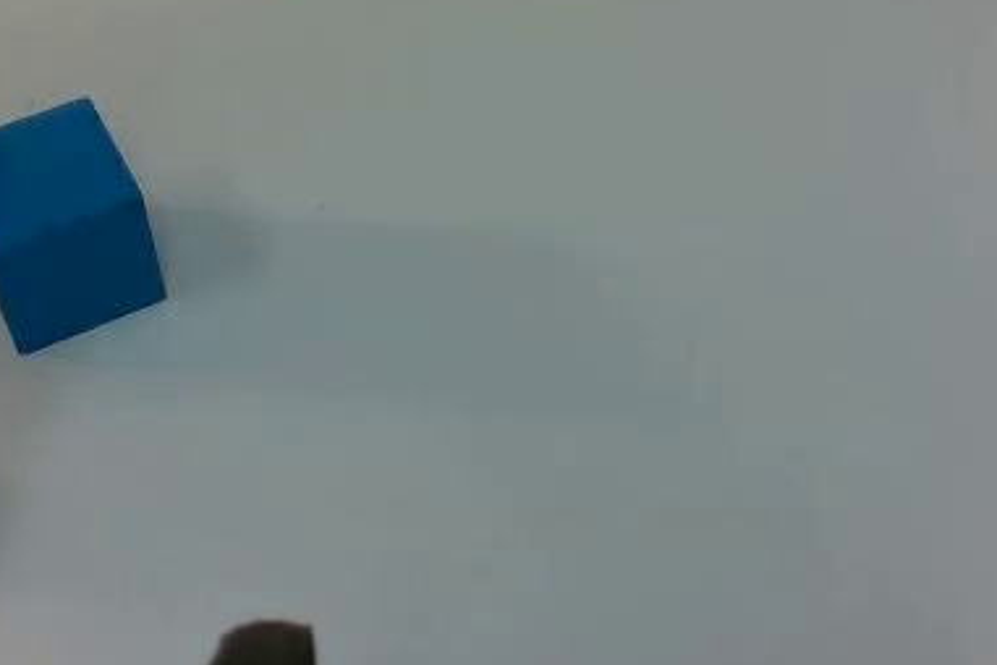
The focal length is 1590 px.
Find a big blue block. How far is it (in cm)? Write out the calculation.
Position in the image: (56, 223)
Edge pixels: (17, 122), (98, 324)
Apparent size = √((98 − 17)² + (324 − 122)²) = 218 px
True size ≈ 6.6 cm
Depth = focal length × true size ÷ apparent size = 1590 × 6.6 ÷ 218 = 48.1 cm
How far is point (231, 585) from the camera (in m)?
0.44
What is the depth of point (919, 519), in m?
0.44
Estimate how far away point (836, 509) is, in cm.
44.8
